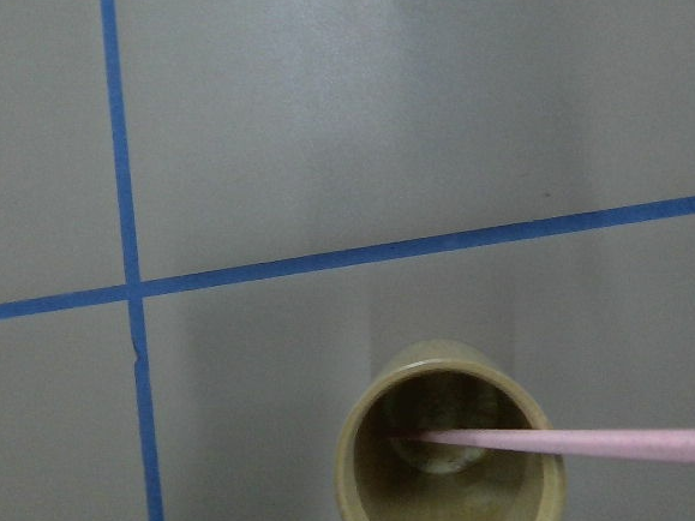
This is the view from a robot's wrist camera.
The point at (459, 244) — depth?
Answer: approximately 0.332 m
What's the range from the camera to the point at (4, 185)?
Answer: approximately 0.376 m
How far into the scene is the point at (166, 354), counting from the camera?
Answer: approximately 0.354 m
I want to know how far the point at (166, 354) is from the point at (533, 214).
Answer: approximately 0.242 m
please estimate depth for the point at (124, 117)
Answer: approximately 0.367 m
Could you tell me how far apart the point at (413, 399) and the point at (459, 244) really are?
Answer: approximately 0.095 m
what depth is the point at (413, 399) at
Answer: approximately 0.323 m
